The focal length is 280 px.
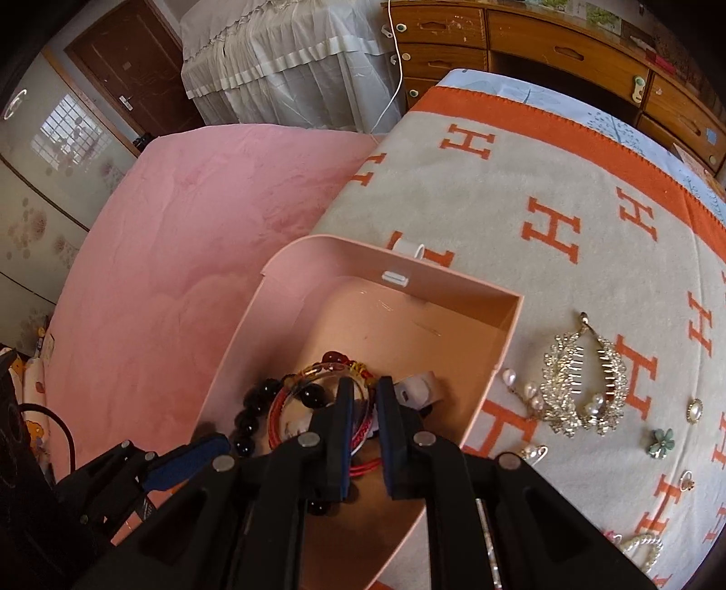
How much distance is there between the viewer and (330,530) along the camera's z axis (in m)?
0.132

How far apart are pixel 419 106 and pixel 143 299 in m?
0.630

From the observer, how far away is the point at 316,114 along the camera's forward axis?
104.0 centimetres

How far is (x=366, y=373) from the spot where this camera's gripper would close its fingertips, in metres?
0.017

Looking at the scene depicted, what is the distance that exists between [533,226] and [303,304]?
17.3cm

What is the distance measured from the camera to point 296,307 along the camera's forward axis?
18.3 centimetres

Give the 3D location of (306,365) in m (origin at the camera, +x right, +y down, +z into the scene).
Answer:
(-0.037, 0.033, 0.174)

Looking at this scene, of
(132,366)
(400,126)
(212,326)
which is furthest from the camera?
(132,366)

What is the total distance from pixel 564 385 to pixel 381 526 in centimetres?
13.1

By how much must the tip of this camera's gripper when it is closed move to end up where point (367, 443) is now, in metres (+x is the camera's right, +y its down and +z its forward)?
(0.001, 0.036, 0.015)

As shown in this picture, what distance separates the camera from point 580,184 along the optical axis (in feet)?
0.539

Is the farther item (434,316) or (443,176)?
(443,176)

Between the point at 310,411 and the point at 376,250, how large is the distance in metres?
0.102

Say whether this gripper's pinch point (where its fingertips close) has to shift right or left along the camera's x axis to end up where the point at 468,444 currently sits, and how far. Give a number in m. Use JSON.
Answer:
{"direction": "right", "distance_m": 0.057}

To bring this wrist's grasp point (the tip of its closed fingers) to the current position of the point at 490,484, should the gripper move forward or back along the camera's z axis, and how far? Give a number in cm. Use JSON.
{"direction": "back", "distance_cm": 6.6}

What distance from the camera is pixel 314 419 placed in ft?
0.315

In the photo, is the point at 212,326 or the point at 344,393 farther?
the point at 212,326

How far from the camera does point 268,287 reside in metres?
0.154

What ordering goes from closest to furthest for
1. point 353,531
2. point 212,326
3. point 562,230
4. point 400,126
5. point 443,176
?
point 353,531
point 562,230
point 443,176
point 400,126
point 212,326

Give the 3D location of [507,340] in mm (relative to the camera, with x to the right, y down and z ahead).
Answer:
(58, 11, 102)

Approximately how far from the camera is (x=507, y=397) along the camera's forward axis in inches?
5.37

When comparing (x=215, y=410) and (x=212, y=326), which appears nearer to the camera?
(x=215, y=410)

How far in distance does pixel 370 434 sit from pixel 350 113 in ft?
4.016

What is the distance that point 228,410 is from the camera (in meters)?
0.154

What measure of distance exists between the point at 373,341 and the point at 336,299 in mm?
39

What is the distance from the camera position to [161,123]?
166.2 centimetres

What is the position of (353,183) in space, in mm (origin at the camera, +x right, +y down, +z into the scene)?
(-9, -111, 220)
